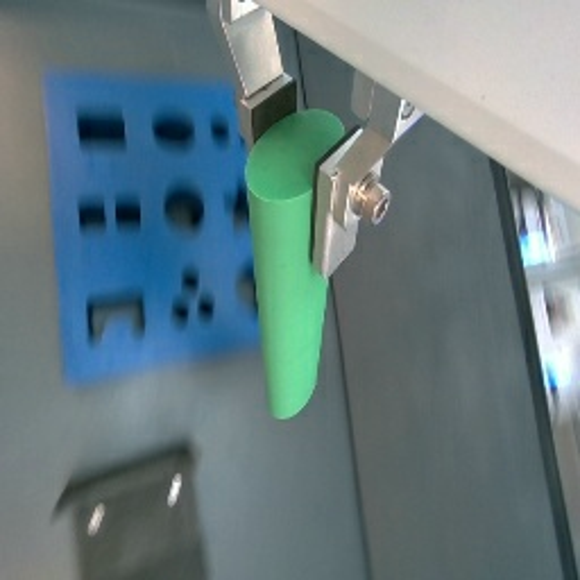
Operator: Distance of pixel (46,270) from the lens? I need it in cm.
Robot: Depth: 36.0 cm.
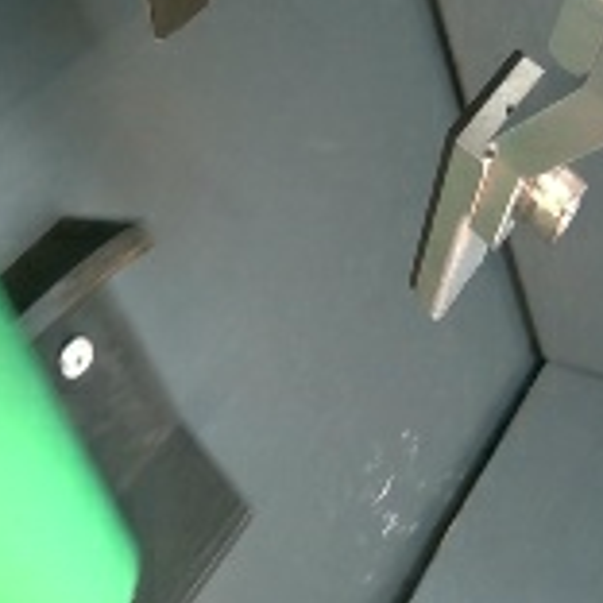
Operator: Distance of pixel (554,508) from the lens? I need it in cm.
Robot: Depth: 36.0 cm.
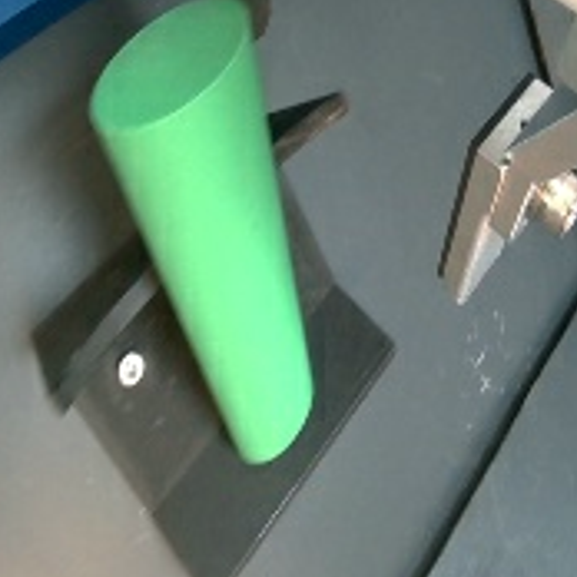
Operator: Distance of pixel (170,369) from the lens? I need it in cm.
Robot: Depth: 23.1 cm.
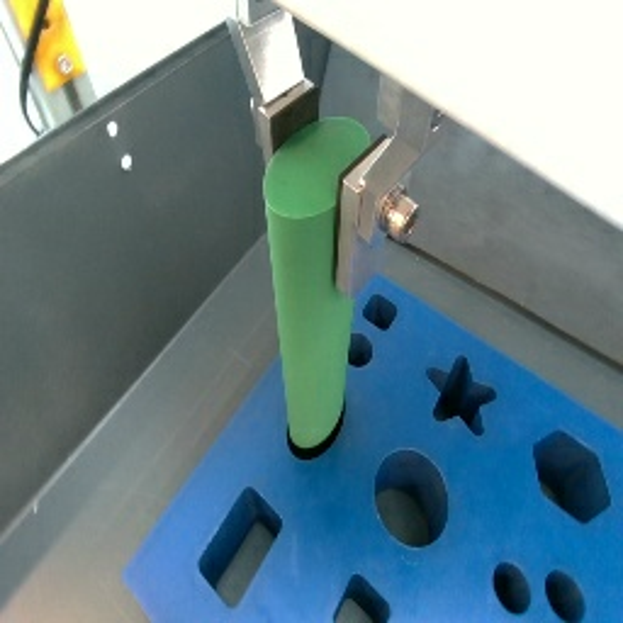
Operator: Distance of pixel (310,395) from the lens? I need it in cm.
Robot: Depth: 19.4 cm.
